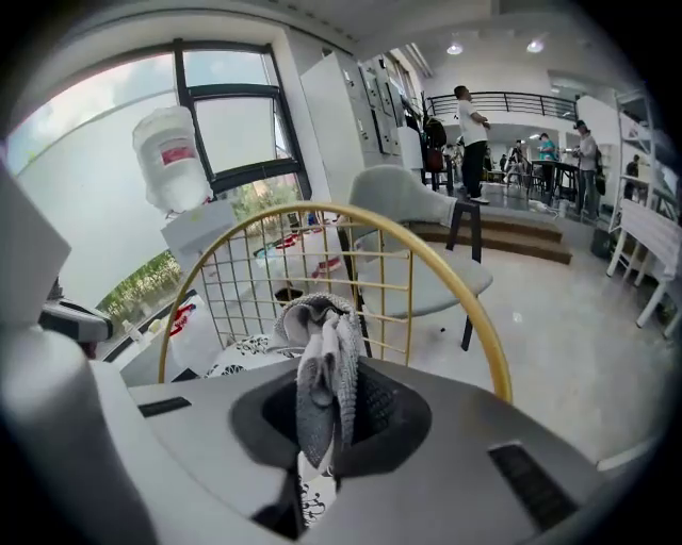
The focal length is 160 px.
grey cloth (x, y):
(319, 362)
closest to lens, pixel (247, 148) or pixel (419, 265):
pixel (419, 265)
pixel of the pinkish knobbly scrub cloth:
pinkish knobbly scrub cloth not found
distance from camera to pixel (259, 282):
75 centimeters
